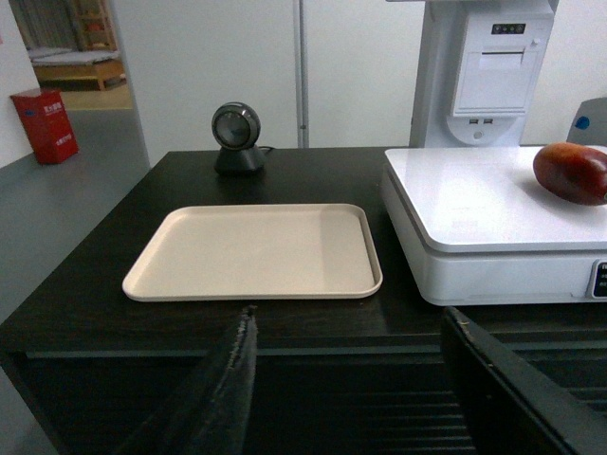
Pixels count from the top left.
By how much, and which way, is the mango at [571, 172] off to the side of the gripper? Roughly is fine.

27 cm to the right

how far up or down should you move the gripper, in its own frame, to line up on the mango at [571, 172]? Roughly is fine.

8 cm down

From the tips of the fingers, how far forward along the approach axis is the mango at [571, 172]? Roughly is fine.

31 cm

